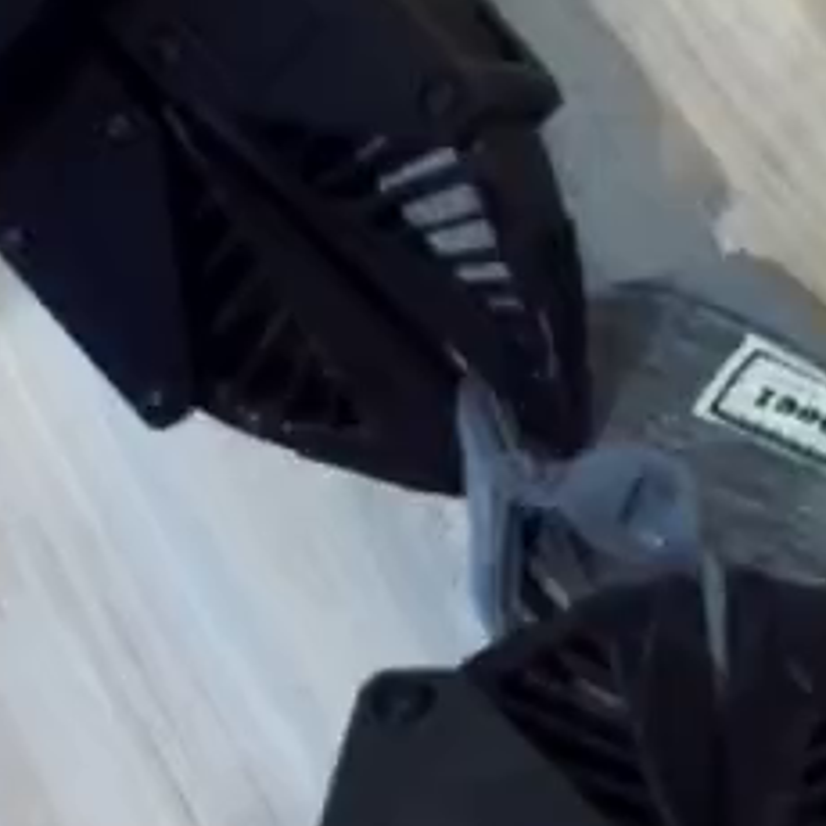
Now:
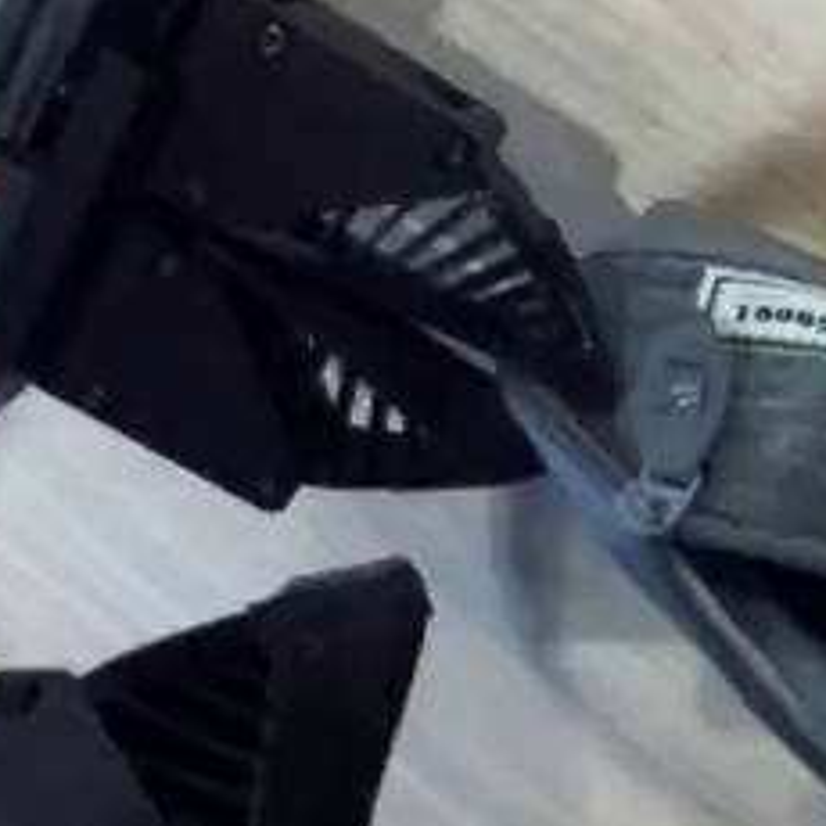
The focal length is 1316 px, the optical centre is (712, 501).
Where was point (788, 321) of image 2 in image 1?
[810, 423]
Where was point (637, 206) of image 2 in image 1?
[725, 251]
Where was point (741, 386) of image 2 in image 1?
[723, 475]
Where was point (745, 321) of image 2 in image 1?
[763, 406]
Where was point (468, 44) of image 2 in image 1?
[614, 24]
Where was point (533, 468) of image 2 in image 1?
[454, 487]
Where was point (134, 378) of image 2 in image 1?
[52, 233]
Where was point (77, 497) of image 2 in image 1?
hidden
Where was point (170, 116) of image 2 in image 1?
out of view
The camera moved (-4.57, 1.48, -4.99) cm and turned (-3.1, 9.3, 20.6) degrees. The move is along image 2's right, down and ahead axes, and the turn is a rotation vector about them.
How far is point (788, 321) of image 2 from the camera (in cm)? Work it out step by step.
In image 1: (810, 423)
Lens distortion: small
With the camera's turn undone = (810, 423) rotated by (3.1, -9.3, -20.6) degrees = (554, 361)
Parallax in x = 554 - 788 = -234 px
Pixels from centre = 554 - 712 = -158 px
Depth = (focal length * move right - pixels from centre * move ahead) / parallax = (1316 * (-4.57) - (-158) * (-4.99)) / (-234) = (-6014.12 - 788.42) / (-234) = -6802.54 / (-234) = 29.1 cm
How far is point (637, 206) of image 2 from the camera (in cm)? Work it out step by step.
In image 1: (725, 251)
Lens distortion: small
With the camera's turn undone = (725, 251) rotated by (3.1, -9.3, -20.6) degrees = (408, 223)
Parallax in x = 408 - 637 = -229 px
Pixels from centre = 408 - 712 = -304 px
Depth = (focal length * move right - pixels from centre * move ahead) / parallax = (1316 * (-4.57) - (-304) * (-4.99)) / (-229) = (-6014.12 - 1516.96) / (-229) = -7531.08 / (-229) = 32.9 cm
